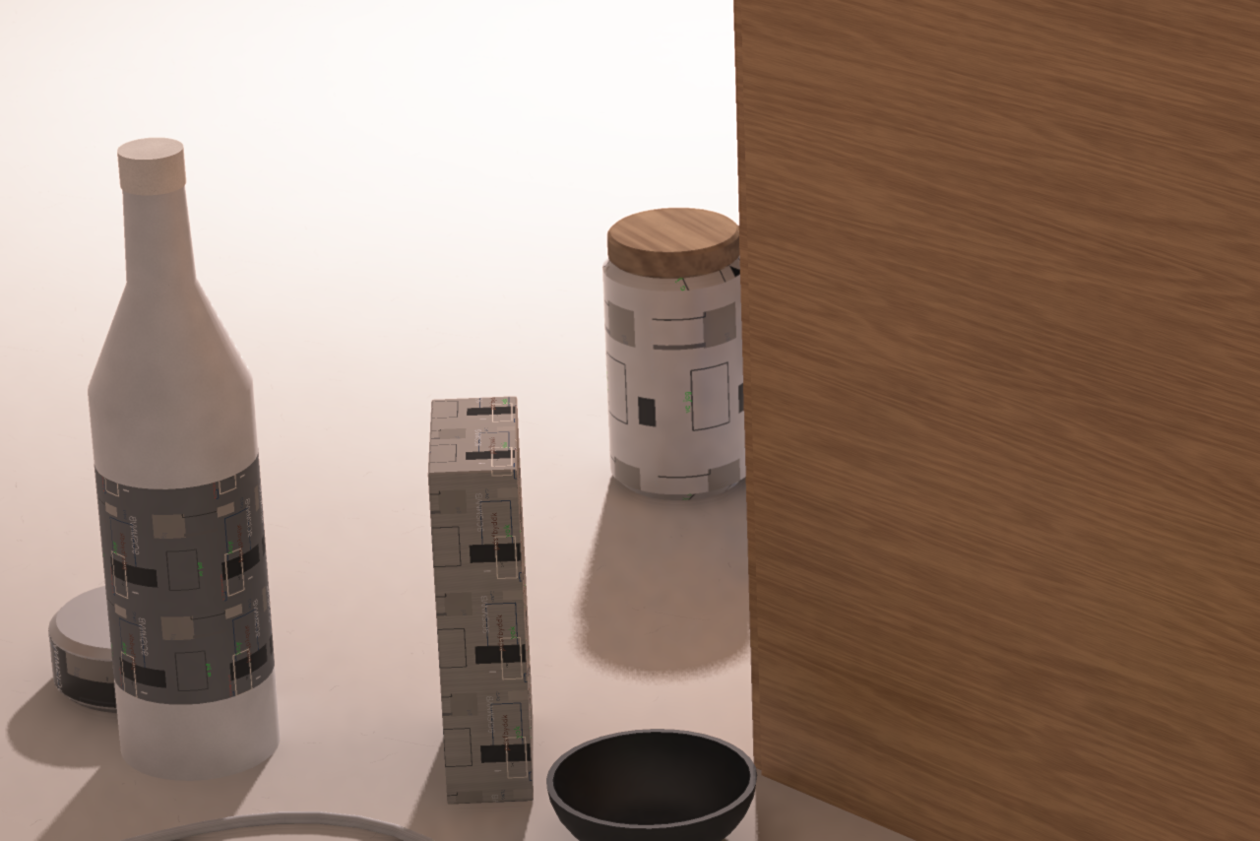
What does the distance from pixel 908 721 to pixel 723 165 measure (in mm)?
906

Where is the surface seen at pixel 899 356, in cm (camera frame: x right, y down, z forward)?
(11.6, -2.7, 183.7)

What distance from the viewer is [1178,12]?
1667mm

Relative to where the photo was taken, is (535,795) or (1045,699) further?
(535,795)

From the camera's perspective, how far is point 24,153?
9.282ft

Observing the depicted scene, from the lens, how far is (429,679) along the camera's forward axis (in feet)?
6.865

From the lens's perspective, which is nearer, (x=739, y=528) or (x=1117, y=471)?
(x=1117, y=471)

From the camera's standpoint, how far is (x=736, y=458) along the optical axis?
7.469ft

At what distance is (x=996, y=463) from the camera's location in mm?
1815

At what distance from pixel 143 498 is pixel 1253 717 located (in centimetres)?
52.4

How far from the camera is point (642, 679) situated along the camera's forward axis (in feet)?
6.835

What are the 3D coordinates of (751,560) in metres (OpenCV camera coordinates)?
(0.056, 0.064, 1.952)

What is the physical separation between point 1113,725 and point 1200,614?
8.0 cm

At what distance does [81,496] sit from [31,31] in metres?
0.838

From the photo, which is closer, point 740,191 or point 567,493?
point 740,191

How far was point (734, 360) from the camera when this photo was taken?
225.5 cm

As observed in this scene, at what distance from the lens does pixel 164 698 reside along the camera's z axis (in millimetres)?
1988
